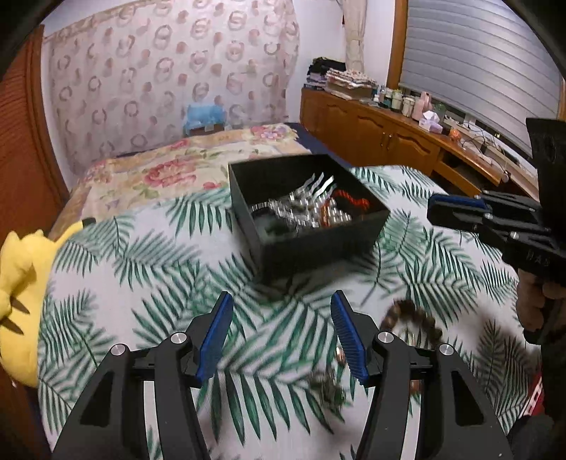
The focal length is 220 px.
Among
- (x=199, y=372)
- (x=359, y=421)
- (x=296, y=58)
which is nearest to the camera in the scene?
(x=199, y=372)

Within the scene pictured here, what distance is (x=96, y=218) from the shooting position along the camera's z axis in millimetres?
605

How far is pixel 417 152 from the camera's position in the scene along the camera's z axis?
1044 millimetres

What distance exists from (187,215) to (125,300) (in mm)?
126

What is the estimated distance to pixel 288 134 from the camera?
1240mm

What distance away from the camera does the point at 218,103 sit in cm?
160.9

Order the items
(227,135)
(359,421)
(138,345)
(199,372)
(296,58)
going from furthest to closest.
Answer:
(296,58)
(227,135)
(138,345)
(359,421)
(199,372)

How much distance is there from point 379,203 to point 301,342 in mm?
146

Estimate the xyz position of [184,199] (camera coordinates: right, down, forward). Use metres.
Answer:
(-0.130, -0.054, 0.263)

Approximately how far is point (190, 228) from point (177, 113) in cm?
185.8

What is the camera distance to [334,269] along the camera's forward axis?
8.17 inches

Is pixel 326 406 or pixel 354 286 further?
pixel 354 286

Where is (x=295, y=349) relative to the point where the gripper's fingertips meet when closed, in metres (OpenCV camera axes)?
(0.010, 0.049, 0.022)

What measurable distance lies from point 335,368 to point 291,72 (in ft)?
7.403

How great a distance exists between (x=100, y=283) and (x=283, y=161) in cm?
25.3

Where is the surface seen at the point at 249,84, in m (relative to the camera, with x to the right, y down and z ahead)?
(-0.306, -1.412, 1.582)

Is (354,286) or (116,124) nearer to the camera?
(354,286)

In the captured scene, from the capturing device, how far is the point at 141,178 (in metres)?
0.857

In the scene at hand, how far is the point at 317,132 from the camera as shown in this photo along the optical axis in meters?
1.869

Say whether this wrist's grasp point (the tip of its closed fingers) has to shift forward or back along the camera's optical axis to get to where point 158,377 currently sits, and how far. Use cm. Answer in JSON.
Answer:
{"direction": "back", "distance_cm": 7.8}

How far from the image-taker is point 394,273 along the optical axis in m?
0.208

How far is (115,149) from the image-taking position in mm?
1387

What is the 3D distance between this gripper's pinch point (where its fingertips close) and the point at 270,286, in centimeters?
6.1

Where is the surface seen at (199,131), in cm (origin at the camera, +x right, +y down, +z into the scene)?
(-69.3, -91.1, 155.2)

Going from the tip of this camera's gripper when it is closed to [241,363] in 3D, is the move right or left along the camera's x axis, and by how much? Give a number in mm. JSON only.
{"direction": "left", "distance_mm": 31}

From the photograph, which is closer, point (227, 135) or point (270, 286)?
point (270, 286)

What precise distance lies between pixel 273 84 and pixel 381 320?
2.130 m
